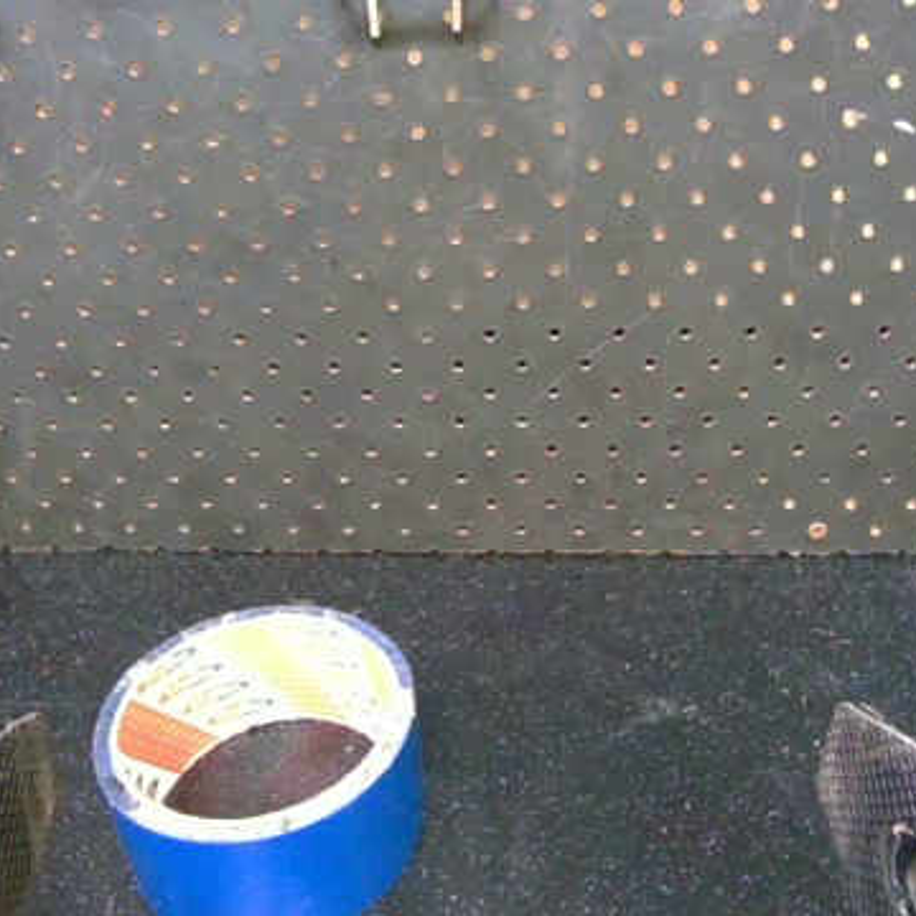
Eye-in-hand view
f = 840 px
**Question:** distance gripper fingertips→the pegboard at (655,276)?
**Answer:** 0.253 metres.

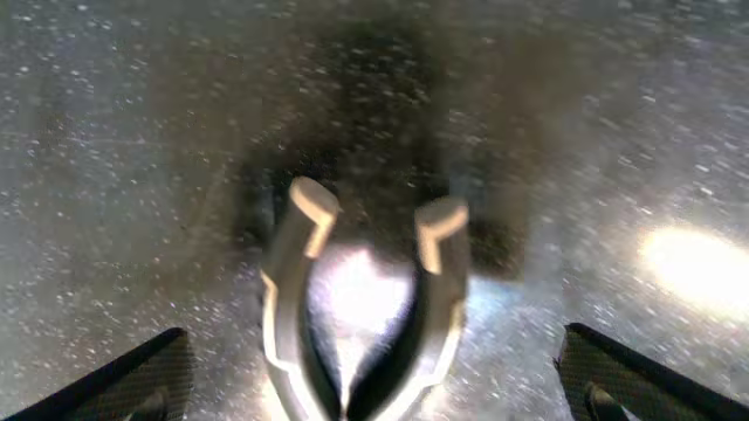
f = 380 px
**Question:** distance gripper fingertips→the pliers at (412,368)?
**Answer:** 0.020 metres.

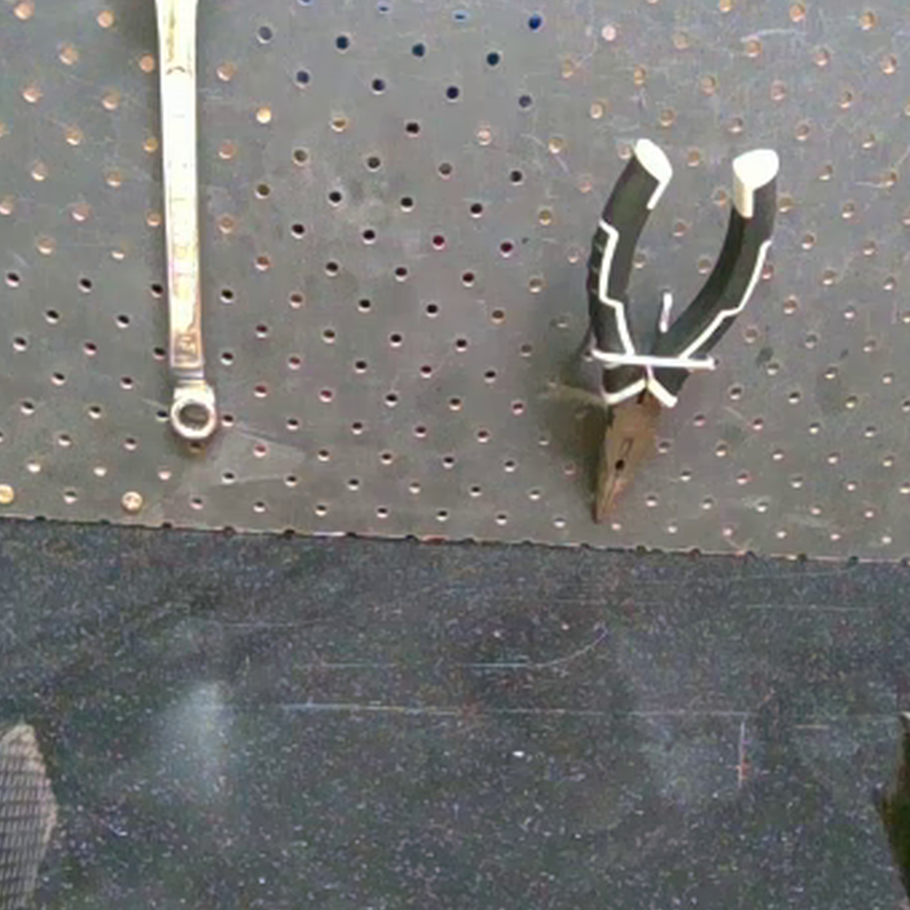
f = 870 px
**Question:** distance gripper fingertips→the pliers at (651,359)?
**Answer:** 0.244 metres.

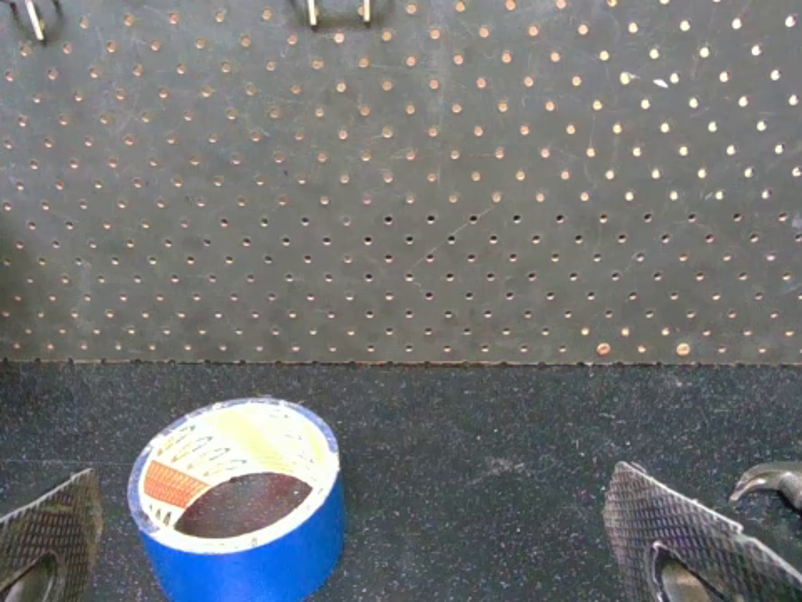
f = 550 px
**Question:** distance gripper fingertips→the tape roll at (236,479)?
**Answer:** 0.217 metres.

